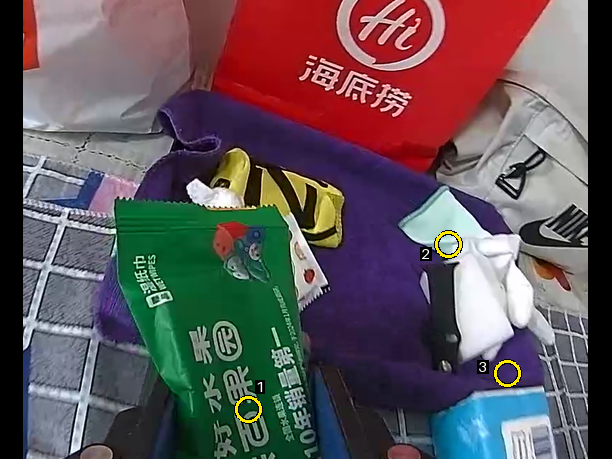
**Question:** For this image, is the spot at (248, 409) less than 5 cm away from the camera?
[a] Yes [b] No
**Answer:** b

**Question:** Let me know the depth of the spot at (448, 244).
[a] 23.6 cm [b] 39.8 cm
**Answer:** b

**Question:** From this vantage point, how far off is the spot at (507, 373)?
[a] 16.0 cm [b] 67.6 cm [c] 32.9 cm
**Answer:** c

